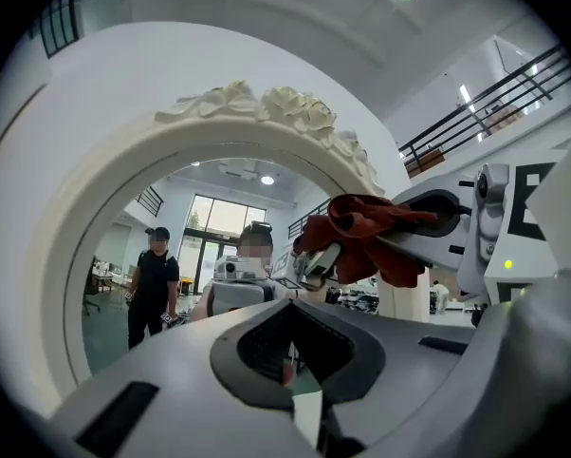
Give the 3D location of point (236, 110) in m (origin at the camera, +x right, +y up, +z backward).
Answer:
(-0.053, 0.127, -0.125)

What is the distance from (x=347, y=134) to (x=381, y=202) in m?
0.12

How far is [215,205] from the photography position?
19.945 feet

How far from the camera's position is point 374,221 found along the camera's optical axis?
11.5 cm

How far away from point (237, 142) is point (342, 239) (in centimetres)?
16.3

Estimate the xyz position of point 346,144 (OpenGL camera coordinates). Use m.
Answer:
(0.083, 0.115, -0.169)

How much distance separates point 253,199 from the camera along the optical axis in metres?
6.72

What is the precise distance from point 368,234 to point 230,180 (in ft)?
21.75

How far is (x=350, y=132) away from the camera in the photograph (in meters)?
0.17

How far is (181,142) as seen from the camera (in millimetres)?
115

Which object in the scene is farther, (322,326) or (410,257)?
(410,257)

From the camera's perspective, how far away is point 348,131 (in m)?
0.17

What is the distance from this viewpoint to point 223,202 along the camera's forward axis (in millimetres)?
6270

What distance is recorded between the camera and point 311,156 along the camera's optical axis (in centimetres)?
17.7

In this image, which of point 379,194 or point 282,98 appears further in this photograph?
point 379,194

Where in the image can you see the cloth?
[364,239]

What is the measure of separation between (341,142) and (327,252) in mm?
147

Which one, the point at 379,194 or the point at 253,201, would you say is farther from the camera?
the point at 253,201
